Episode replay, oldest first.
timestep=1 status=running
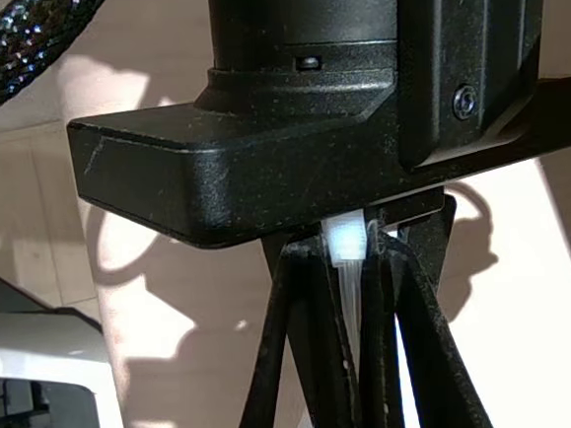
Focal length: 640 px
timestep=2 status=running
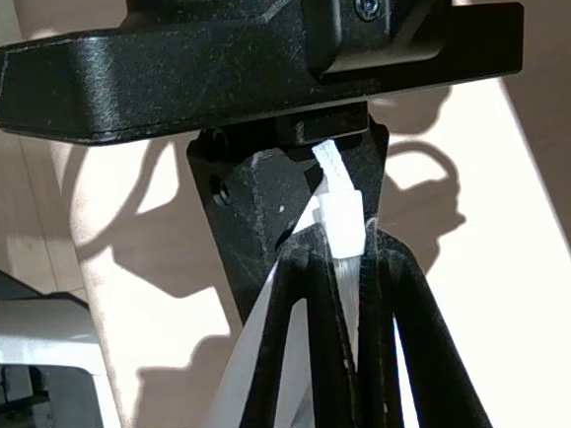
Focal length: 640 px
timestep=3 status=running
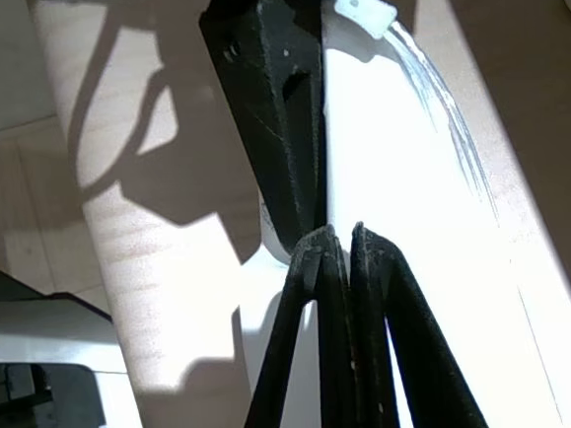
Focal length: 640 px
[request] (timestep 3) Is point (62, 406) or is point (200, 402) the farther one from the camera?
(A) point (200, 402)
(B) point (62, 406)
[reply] B
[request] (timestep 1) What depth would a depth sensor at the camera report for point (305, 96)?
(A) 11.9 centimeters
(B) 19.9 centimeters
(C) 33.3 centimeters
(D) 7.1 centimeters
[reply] A
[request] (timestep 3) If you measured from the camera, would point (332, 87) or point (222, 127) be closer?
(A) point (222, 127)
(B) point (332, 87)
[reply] B
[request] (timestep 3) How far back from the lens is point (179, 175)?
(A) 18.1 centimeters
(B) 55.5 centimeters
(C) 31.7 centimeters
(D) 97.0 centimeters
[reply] C
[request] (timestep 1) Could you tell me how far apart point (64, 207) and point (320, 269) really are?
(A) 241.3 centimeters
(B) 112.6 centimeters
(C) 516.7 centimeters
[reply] B
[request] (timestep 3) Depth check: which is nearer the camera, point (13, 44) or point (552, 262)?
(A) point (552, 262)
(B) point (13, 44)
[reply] A
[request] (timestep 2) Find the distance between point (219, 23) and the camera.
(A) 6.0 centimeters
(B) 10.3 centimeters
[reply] B
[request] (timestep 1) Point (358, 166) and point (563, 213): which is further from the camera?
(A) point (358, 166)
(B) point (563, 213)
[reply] B
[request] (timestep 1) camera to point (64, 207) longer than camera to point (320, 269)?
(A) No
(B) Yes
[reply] B
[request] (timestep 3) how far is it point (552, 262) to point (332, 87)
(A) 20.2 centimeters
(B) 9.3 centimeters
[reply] A
